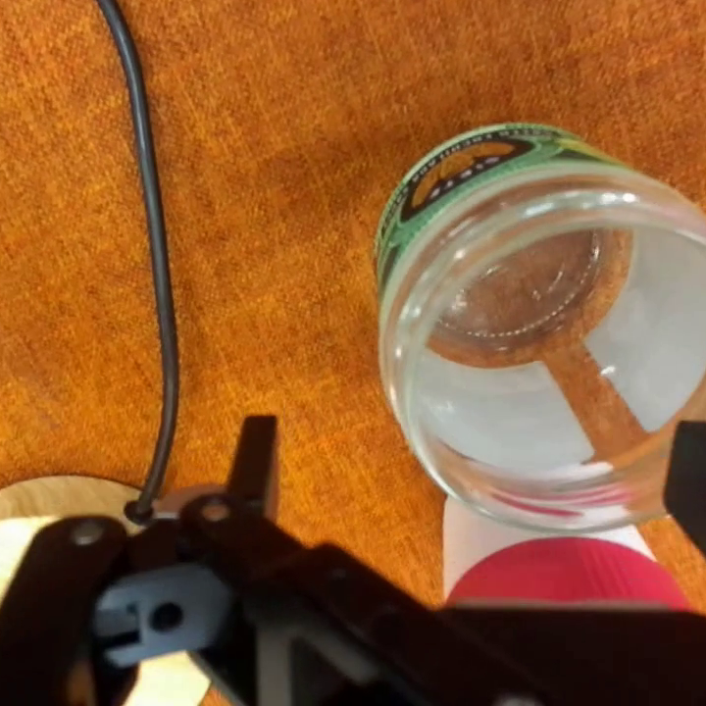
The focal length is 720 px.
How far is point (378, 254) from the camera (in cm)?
22.3
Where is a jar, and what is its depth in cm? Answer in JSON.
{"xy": [579, 327], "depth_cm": 24.9}
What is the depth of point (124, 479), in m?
0.286
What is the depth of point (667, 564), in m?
0.312
